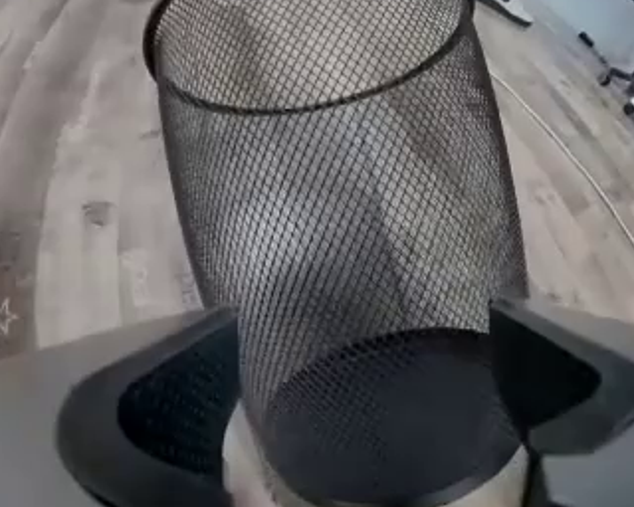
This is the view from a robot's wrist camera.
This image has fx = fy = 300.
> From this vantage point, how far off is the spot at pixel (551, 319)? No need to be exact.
Roughly 0.06 m
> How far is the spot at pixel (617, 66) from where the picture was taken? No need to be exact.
Roughly 0.94 m
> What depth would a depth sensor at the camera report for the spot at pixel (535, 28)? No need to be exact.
Roughly 0.85 m
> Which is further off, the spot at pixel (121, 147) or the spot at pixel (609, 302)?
The spot at pixel (609, 302)
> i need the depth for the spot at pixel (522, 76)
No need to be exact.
Roughly 0.62 m
